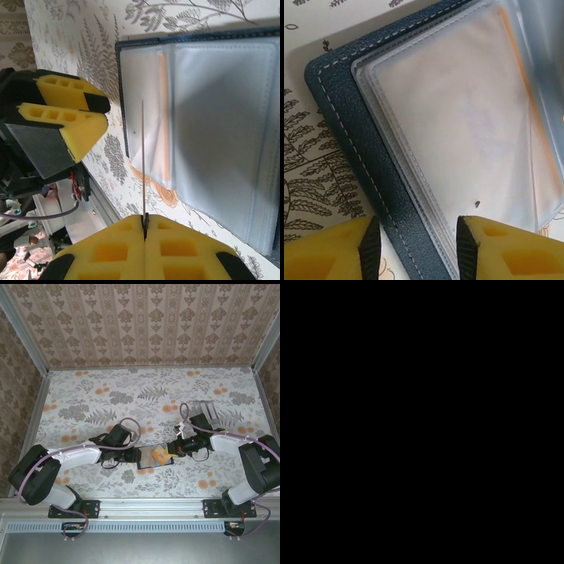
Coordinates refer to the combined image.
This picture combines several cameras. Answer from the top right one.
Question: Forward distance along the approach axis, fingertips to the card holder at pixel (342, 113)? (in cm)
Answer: 1.4 cm

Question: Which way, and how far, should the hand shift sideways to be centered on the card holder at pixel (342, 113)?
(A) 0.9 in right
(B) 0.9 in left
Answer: B

